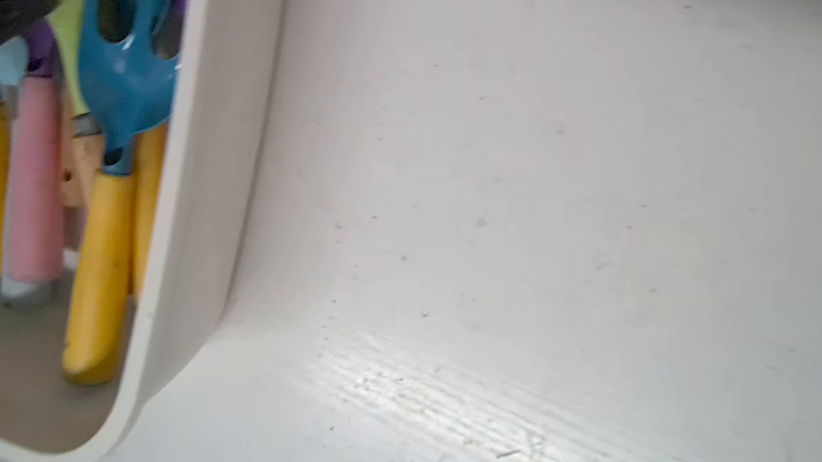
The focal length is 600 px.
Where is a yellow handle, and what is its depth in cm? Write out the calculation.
Pixel: (107, 244)
Edge pixels: (89, 384), (115, 176)
Span in the image = sqrt((115 - 89)^2 + (384 - 176)^2) = 210 px
Physical span: about 9.4 cm
Depth = focal length * physical span / span in the image = 600 * 9.4 / 210 = 26.9 cm
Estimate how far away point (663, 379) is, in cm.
23.5
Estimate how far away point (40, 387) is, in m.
0.287
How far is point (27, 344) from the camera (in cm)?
31.4
